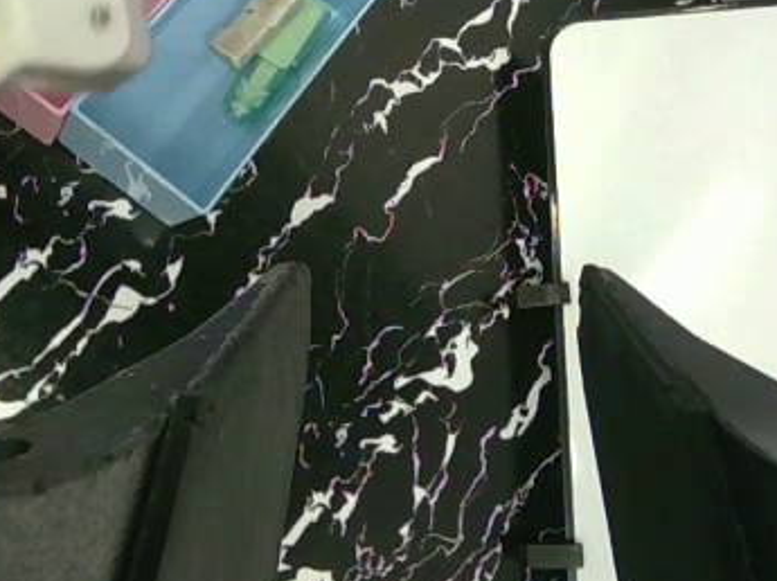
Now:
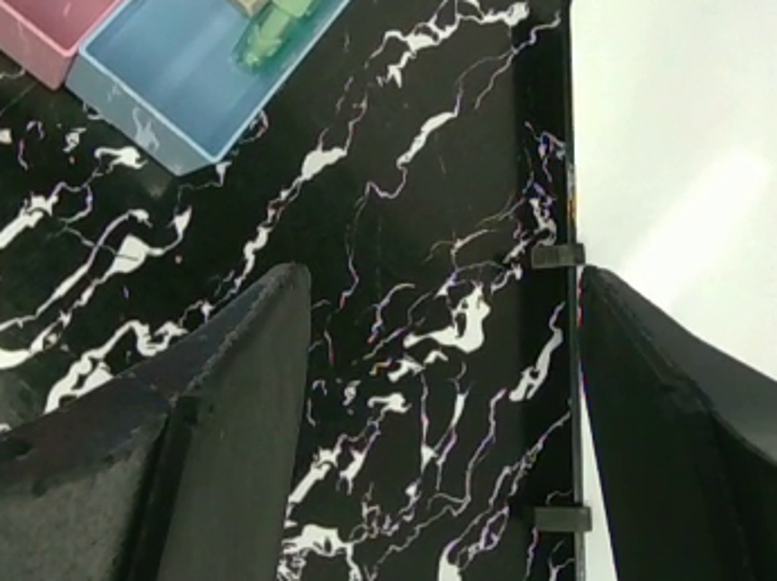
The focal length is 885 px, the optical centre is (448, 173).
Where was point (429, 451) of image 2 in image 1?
[421, 491]
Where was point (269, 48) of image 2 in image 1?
[256, 99]
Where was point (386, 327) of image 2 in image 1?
[376, 369]
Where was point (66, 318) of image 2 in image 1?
[61, 368]
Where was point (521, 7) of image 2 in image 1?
[502, 52]
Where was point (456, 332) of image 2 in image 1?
[445, 372]
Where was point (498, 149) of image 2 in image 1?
[484, 191]
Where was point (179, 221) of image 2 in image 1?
[171, 270]
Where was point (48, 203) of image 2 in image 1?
[43, 256]
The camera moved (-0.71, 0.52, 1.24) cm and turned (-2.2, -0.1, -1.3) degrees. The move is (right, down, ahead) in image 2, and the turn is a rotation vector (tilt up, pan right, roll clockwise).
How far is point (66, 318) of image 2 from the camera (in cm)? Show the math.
In image 1: (61, 368)
Lens distortion: small
Without the rotation = (61, 368) rotated by (2.2, 0.1, 1.3) degrees = (62, 324)
Disparity in y = 324 - 318 = 6 px, too small to triangulate
Depth by eye ~ 41.2 cm
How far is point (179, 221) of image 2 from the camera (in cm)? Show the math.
In image 1: (171, 270)
Lens distortion: small
Without the rotation = (171, 270) rotated by (2.2, 0.1, 1.3) degrees = (172, 229)
Disparity in y = 229 - 221 = 8 px, too small to triangulate
Depth by eye ~ 44.2 cm
